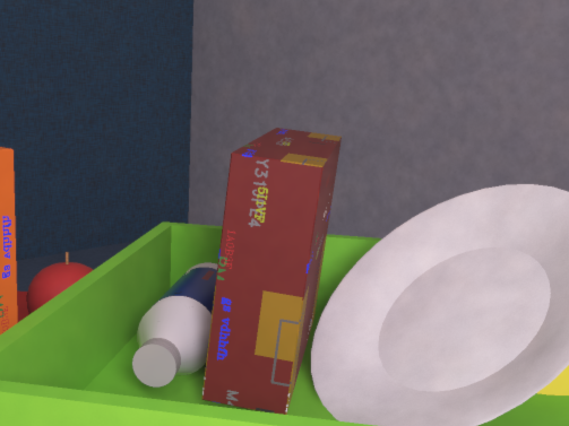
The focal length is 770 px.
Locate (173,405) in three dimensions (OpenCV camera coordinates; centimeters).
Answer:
(-5.1, 8.8, 34.8)

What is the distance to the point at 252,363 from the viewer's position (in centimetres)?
50.1

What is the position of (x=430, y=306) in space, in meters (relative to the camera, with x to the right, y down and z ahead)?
(0.103, 0.067, 0.560)

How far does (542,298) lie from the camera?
1.652 ft

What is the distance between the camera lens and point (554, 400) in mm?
560

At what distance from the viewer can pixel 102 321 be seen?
554mm

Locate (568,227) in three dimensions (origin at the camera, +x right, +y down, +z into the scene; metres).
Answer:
(0.185, 0.010, 0.522)

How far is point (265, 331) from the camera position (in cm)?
49.6

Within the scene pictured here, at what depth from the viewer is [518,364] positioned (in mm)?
471

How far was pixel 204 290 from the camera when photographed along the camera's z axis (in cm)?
58.8

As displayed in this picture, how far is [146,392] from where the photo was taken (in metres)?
0.527

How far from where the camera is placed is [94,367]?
0.544 metres
